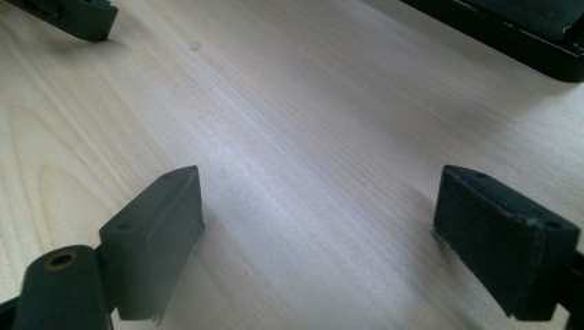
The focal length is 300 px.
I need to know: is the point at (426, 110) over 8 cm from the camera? yes
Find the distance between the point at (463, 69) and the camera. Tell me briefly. Close to 13.6 cm.
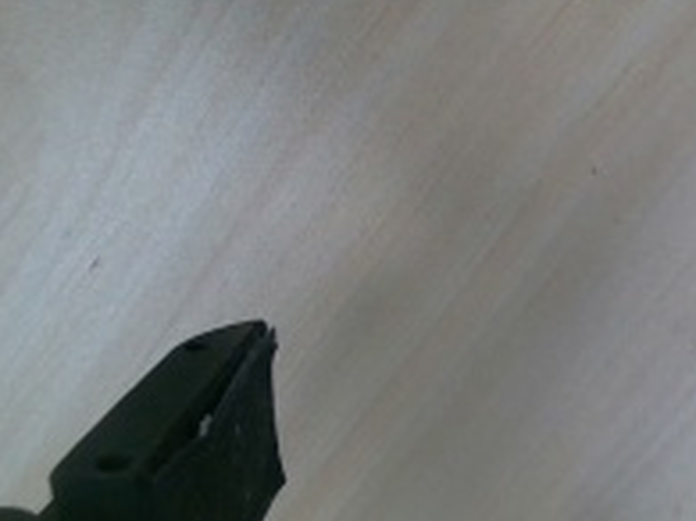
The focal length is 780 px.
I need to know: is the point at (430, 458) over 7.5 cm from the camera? yes
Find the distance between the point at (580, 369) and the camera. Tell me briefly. Close to 17.3 cm.
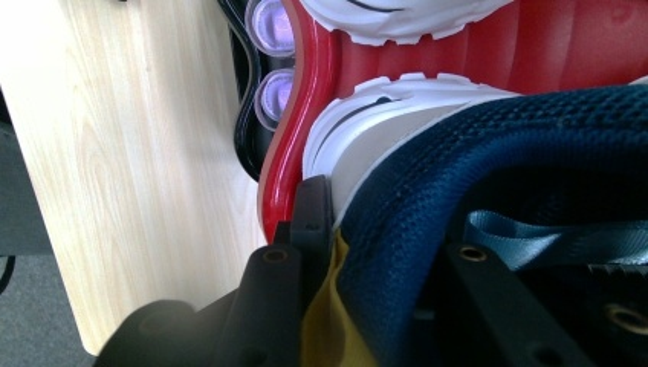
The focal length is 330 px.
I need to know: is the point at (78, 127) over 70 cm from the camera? no
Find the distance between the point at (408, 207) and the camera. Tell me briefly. Close to 7.4 cm.
